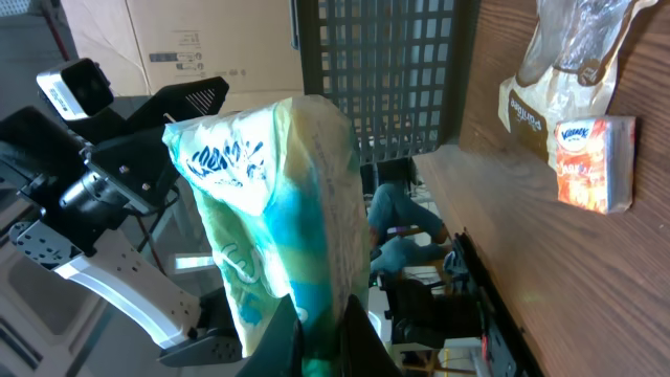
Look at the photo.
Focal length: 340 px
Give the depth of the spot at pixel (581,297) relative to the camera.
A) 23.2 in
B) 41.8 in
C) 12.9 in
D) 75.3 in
C
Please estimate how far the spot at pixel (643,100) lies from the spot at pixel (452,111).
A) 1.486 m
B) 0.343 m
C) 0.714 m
B
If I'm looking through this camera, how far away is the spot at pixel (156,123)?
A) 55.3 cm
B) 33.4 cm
B
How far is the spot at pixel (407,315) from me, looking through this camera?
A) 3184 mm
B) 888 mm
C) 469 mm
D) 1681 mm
C
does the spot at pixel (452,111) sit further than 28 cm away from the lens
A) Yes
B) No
A
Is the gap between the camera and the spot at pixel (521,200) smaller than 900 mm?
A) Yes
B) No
A
